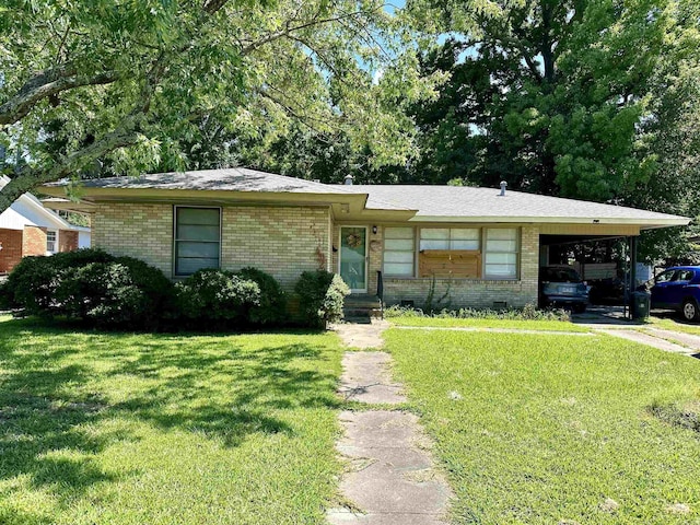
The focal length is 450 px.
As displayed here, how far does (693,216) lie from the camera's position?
20.8 m

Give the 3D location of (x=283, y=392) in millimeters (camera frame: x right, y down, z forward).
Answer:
(-771, 1511, 5277)

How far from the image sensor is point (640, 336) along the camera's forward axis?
10.3 metres

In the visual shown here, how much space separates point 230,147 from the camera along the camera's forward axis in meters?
31.0

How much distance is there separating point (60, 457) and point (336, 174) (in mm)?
26178

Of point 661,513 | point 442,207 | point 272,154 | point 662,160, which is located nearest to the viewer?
point 661,513

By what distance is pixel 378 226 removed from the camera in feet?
45.3

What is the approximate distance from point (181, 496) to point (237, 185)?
7.78 metres

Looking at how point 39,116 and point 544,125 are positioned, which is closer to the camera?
point 39,116

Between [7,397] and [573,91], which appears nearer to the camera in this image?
[7,397]

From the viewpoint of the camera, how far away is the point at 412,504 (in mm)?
3000

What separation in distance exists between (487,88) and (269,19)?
20319 millimetres

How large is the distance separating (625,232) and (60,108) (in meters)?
15.0

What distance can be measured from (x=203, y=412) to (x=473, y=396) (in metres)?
2.96

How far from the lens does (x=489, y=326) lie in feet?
35.7

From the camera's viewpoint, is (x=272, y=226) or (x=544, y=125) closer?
(x=272, y=226)

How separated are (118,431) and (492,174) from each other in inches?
887

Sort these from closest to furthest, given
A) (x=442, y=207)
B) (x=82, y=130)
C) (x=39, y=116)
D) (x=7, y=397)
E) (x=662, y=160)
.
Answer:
(x=7, y=397), (x=39, y=116), (x=82, y=130), (x=442, y=207), (x=662, y=160)

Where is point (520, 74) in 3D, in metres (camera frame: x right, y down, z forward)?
(9.53, -10.51, 25.36)

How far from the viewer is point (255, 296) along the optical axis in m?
8.98

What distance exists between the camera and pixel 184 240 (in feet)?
34.1

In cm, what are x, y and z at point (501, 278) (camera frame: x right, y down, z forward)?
(461, 48, 1377)

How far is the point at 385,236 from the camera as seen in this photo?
13.9m
